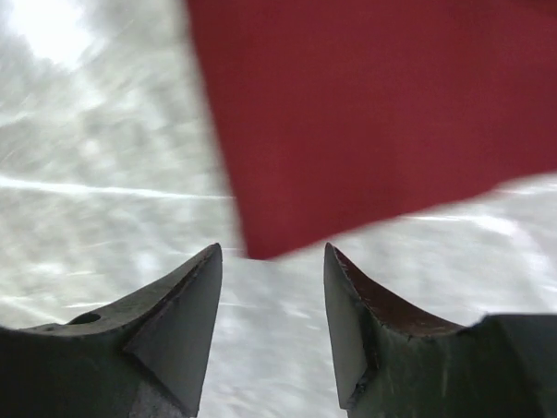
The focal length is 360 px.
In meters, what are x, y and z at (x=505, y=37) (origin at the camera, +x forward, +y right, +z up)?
(0.230, 0.147, 0.111)

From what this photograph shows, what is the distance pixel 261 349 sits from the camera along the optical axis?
269 mm

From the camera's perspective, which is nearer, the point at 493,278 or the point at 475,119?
the point at 475,119

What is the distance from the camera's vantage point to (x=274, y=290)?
0.26 meters

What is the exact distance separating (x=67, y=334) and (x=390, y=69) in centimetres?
21.8

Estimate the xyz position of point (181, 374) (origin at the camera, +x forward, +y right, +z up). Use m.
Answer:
(0.094, -0.025, -0.043)

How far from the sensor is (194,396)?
106 mm

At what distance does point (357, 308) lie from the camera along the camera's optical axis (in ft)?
0.28

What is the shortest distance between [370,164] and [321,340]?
0.14 metres

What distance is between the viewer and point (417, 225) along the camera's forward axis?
264 millimetres

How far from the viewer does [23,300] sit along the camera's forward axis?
0.22 meters

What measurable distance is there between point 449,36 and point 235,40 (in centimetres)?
13.3

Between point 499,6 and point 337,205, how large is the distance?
6.30 inches

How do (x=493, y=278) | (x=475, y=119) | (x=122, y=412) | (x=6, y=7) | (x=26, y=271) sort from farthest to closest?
1. (x=493, y=278)
2. (x=475, y=119)
3. (x=26, y=271)
4. (x=6, y=7)
5. (x=122, y=412)

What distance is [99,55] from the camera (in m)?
0.19

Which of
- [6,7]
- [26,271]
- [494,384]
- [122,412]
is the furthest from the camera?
[26,271]

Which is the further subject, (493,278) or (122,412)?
(493,278)

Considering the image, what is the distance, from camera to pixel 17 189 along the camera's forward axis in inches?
7.91

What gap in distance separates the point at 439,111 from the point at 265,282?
164 mm

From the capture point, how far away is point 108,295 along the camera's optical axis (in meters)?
0.23

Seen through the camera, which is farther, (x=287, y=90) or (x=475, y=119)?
(x=475, y=119)

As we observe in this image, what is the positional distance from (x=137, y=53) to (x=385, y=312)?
0.599ft

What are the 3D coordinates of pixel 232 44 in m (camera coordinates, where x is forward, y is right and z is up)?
(0.197, -0.025, 0.090)
